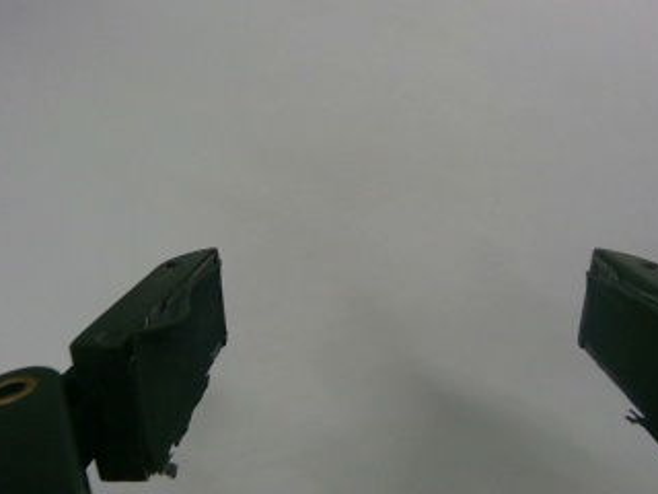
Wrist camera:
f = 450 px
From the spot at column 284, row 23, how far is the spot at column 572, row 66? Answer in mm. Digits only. 142
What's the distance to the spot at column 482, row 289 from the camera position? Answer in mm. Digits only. 149
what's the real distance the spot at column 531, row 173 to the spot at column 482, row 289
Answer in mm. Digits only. 59
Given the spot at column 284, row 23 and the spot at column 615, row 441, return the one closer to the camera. spot at column 615, row 441
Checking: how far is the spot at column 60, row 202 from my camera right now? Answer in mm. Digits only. 162
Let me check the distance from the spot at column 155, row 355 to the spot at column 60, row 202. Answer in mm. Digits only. 117
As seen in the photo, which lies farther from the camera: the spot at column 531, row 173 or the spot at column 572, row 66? spot at column 572, row 66
